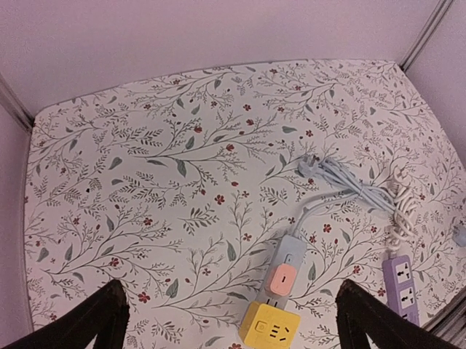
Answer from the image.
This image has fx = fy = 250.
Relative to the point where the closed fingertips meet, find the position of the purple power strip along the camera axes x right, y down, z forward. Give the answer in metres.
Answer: [0.299, 0.142, 0.252]
